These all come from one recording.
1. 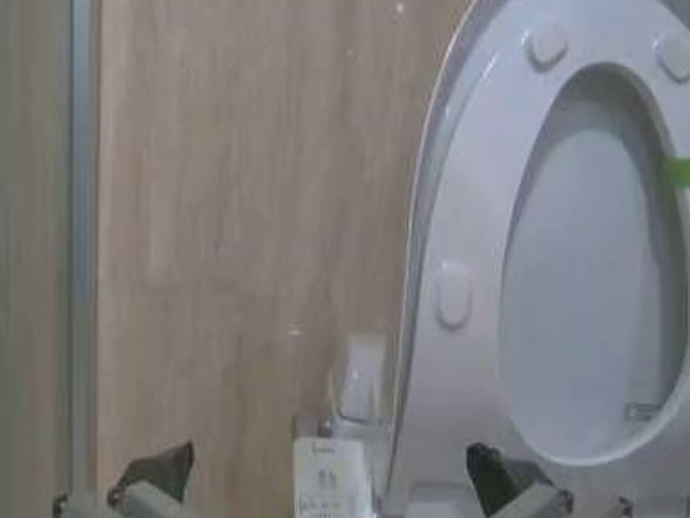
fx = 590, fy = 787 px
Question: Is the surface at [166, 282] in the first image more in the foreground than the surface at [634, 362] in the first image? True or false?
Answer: False.

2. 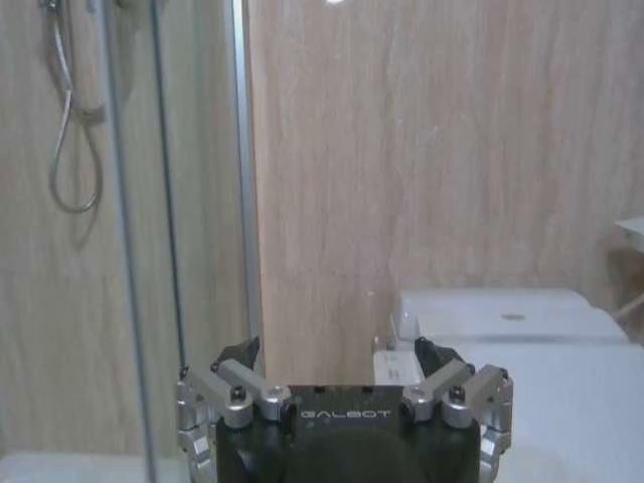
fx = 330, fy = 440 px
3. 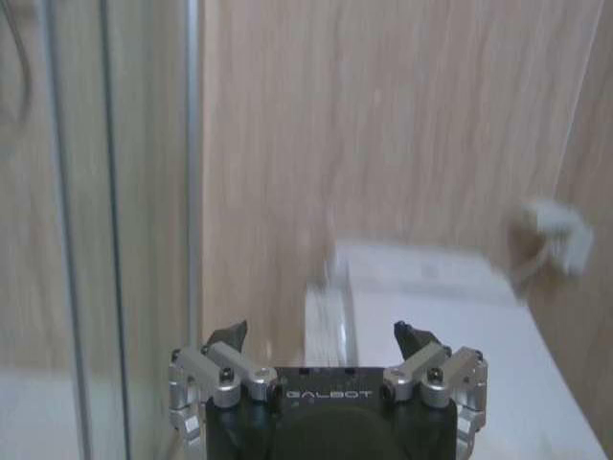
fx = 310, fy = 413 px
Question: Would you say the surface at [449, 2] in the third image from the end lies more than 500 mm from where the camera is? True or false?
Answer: True.

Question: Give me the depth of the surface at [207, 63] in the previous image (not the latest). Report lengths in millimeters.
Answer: 770 mm.

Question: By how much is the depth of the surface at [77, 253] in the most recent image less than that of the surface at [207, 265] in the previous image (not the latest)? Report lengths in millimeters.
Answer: 255 mm.

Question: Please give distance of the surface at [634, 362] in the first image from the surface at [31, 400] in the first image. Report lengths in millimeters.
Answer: 772 mm.

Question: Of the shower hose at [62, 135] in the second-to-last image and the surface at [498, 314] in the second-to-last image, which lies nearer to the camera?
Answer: The surface at [498, 314] in the second-to-last image.

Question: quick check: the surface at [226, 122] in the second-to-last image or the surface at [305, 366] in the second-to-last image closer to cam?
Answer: The surface at [226, 122] in the second-to-last image.

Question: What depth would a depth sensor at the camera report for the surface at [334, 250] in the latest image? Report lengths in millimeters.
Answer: 805 mm.

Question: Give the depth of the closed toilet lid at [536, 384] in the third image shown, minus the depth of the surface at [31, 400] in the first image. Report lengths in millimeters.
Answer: -256 mm.

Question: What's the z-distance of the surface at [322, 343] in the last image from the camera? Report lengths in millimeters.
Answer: 628 mm.

